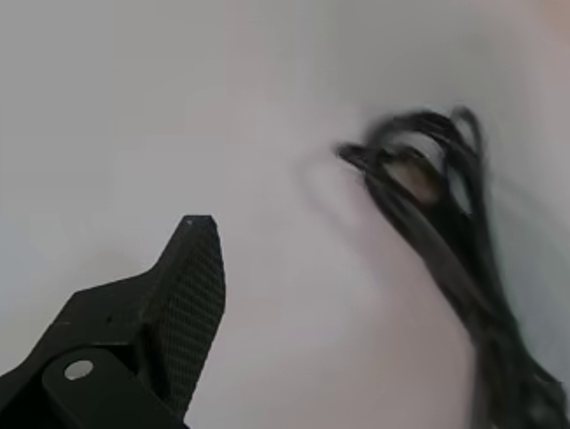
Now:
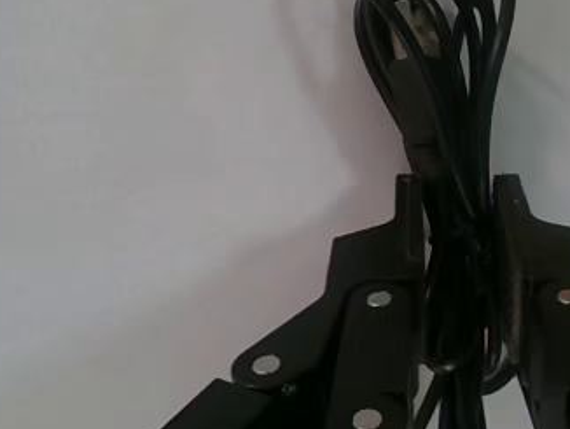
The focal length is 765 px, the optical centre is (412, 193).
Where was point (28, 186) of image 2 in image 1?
hidden
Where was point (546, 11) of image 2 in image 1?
out of view
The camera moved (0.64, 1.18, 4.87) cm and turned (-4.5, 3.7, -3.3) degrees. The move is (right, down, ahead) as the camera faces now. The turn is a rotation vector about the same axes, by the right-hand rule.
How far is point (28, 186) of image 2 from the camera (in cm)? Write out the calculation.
In image 1: hidden, so can't triangulate
Estimated depth ≈ 15.3 cm
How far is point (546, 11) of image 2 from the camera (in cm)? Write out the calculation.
In image 1: out of view, so can't triangulate
Estimated depth ≈ 21.3 cm
